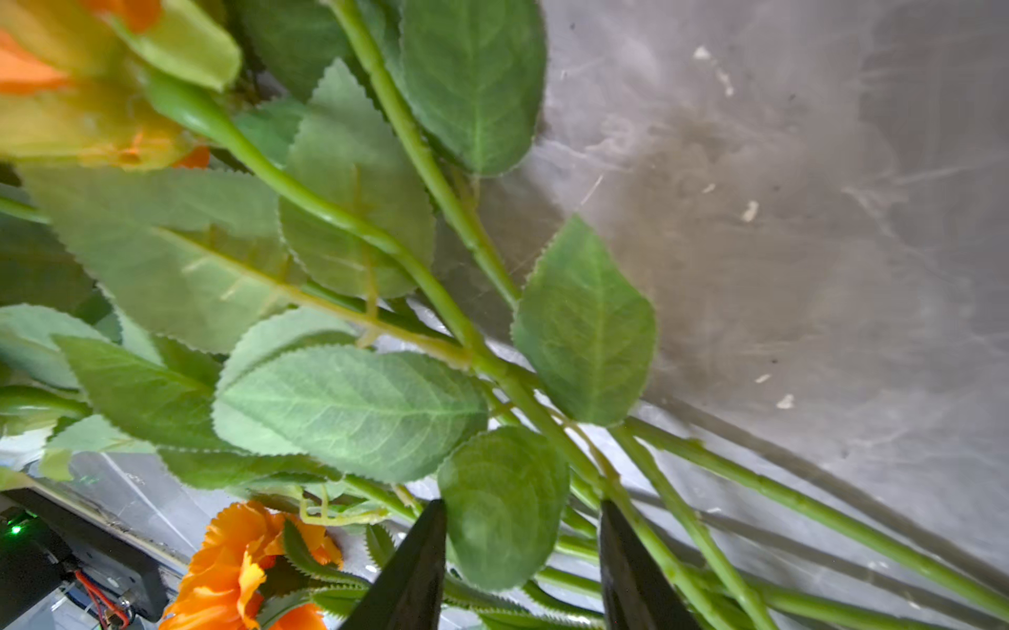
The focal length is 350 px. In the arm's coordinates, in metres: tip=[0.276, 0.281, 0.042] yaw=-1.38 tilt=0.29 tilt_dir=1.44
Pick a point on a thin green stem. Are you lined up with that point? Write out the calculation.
Thin green stem: pixel (422, 151)
Where the gripper would land: (518, 518)
Error right in the picture: about -0.027 m
Error up in the picture: about 0.085 m
Picture right, in the arm's axes = (cos(yaw), sin(yaw)) = (cos(-1.38), sin(-1.38)) = (0.190, -0.982)
Picture up, in the arm's axes = (-sin(yaw), cos(yaw)) = (0.982, 0.190)
Move = error right * picture right + error up * picture up = -0.027 * (0.190, -0.982) + 0.085 * (0.982, 0.190) = (0.078, 0.043) m
Target = tip + move = (0.276, 0.281) + (0.078, 0.043) = (0.354, 0.324) m
Length of the move = sqrt(0.078^2 + 0.043^2) = 0.089 m
Lined up (within 0.02 m)? 0.089 >= 0.02, so no
